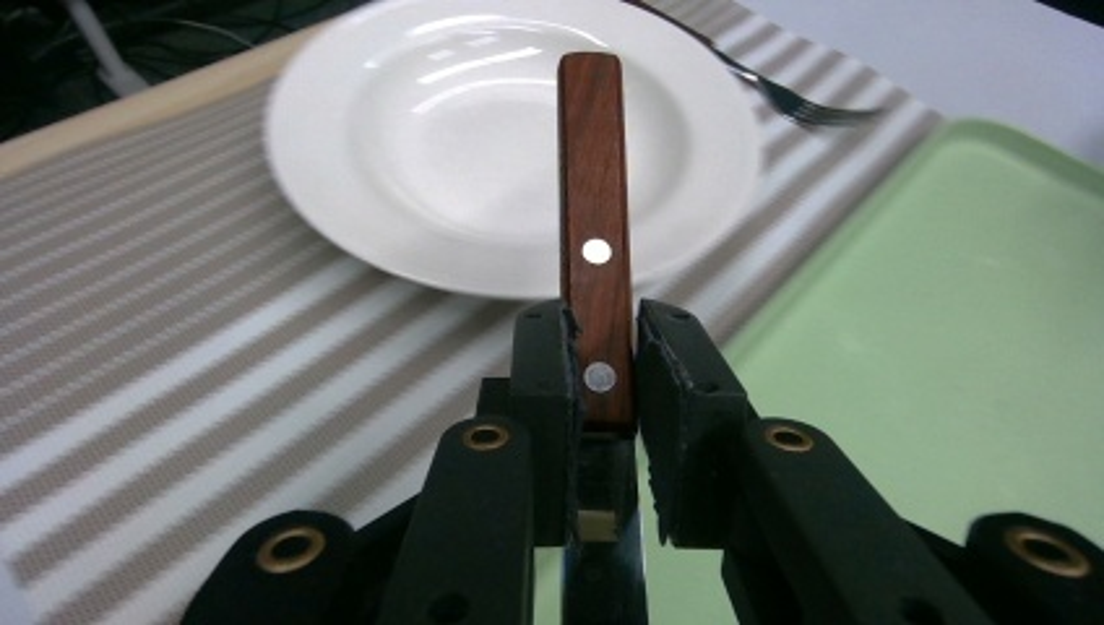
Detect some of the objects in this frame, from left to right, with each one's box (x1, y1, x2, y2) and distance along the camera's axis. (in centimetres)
1. striped placemat: [0, 0, 937, 625], 20.6 cm
2. white plate: [266, 0, 760, 299], 27.2 cm
3. fork: [625, 0, 883, 125], 32.1 cm
4. green tray: [641, 120, 1104, 625], 23.8 cm

